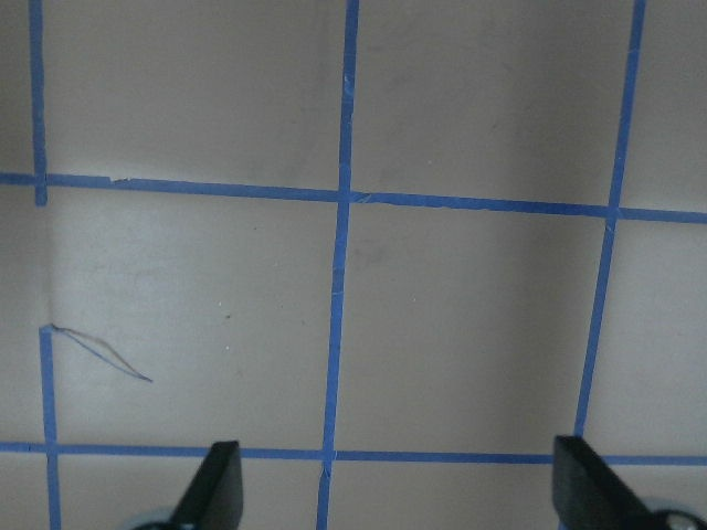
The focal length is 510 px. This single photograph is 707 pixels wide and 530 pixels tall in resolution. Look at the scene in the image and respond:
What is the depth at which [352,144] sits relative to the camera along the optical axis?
430mm

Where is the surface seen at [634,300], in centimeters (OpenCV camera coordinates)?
(25.7, 3.3, 47.3)

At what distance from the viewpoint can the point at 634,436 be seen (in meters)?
0.500

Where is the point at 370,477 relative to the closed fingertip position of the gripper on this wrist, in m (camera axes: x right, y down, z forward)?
(0.002, 0.144, 0.328)

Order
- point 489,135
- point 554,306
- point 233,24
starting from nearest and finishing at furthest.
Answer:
point 233,24 → point 489,135 → point 554,306

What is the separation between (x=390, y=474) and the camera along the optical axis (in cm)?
48.9

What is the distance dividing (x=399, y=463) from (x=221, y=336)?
20.6 cm

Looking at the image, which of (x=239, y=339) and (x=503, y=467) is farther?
(x=503, y=467)

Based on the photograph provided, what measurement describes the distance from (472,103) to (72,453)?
0.468 m

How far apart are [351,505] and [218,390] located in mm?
171

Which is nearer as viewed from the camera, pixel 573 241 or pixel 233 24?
pixel 233 24

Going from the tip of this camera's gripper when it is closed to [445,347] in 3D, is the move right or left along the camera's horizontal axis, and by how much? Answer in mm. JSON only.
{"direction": "right", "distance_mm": 70}

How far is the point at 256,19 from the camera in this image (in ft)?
1.332

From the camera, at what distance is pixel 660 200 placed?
458 millimetres

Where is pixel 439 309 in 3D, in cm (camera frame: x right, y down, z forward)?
(7.5, 4.0, 46.2)

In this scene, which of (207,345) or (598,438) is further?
(598,438)

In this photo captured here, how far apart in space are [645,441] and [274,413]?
0.361 meters

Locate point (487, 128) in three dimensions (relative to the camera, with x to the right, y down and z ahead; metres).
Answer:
(0.112, -0.116, 0.435)

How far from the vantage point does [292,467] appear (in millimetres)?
480

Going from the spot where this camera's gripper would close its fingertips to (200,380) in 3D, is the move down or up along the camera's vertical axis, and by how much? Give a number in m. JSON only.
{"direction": "down", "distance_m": 0.045}

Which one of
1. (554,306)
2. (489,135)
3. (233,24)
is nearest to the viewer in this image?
(233,24)

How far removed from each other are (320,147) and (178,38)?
0.139 metres

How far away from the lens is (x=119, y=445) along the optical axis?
18.27 inches

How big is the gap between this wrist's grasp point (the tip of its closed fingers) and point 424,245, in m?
0.303

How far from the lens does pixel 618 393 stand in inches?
19.28

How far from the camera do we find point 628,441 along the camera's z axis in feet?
1.640

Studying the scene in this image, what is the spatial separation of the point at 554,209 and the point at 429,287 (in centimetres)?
12.9
